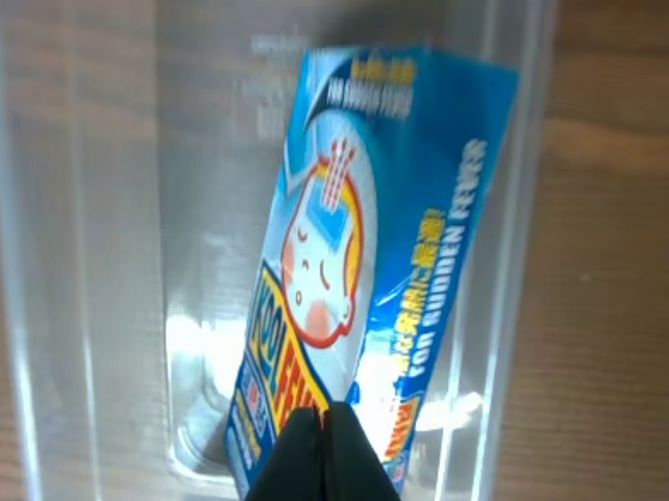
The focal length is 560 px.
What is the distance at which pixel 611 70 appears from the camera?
0.22 m

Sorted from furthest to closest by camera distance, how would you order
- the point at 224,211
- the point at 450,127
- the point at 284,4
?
the point at 224,211 → the point at 284,4 → the point at 450,127

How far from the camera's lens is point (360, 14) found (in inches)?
8.58

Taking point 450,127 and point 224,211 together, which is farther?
point 224,211

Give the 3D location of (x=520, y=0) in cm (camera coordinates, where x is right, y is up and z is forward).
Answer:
(7.3, 9.7, 21.6)

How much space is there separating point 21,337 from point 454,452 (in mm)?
211

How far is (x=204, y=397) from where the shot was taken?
0.855 feet

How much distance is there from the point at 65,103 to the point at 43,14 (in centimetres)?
3.6

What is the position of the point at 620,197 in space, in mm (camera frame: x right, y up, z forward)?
(119, 22, 233)

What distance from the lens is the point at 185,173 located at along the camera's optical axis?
235 millimetres

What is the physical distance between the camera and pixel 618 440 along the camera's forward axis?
0.26 meters

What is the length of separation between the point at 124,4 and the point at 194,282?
0.12 metres

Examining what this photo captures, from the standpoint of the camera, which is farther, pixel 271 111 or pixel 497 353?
pixel 497 353

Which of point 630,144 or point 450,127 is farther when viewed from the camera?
point 630,144

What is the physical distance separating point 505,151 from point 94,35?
6.90 inches

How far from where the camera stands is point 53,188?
9.37 inches

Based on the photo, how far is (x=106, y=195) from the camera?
0.24 meters

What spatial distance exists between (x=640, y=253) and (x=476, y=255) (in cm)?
6.9

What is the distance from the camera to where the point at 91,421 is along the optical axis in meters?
0.27

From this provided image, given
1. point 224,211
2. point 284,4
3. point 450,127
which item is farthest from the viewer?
point 224,211

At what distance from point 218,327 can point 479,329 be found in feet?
0.39

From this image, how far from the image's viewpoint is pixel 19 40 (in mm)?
224

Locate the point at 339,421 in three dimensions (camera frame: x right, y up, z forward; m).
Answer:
(0.001, -0.026, 0.084)
